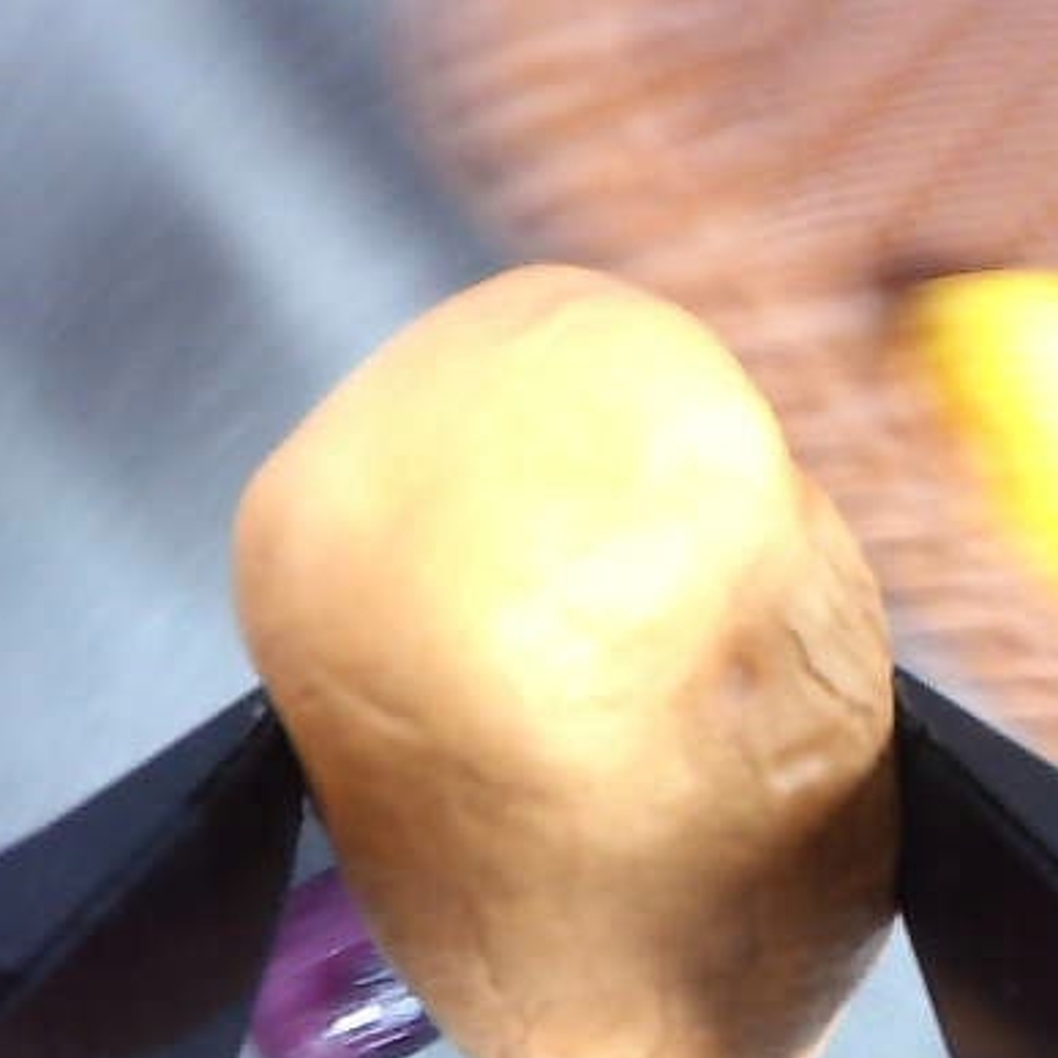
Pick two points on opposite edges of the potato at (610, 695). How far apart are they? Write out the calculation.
Physical span ~ 5.2 cm
Opposite edges: (335, 841), (863, 562)
Apparent span = sqrt((863 - 335)**2 + (841 - 562)**2) = 597 px
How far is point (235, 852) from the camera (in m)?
0.106
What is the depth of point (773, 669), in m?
0.097
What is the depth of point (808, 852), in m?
0.102
